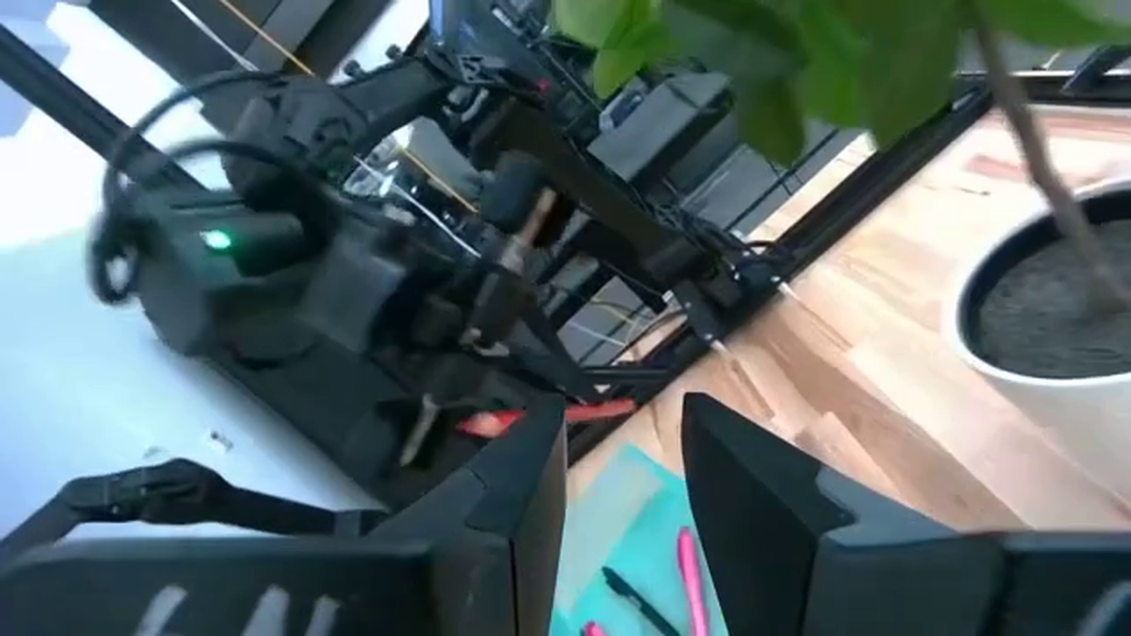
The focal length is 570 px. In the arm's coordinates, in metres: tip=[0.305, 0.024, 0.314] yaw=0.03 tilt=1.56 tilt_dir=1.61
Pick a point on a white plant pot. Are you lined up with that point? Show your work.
White plant pot: pixel (1082, 405)
Going straight down, the gripper lands: below the image
Gap right in the image ≈ 0.104 m
Gap up in the image ≈ 0.121 m
Image right, in the arm's axes = (cos(yaw), sin(yaw)) = (cos(0.03), sin(0.03)) = (1.000, 0.030)
Image up, in the arm's axes = (-sin(yaw), cos(yaw)) = (-0.030, 1.000)
Move = gap right · image right + gap up · image up = 0.104 · (1.000, 0.030) + 0.121 · (-0.030, 1.000) = (0.100, 0.124) m
Target = tip + move = (0.305, 0.024) + (0.100, 0.124) = (0.405, 0.148) m
Length of the move = √(0.100² + 0.124²) = 0.159 m
Lined up (within 0.02 m)? 0.159 ≥ 0.02, so no
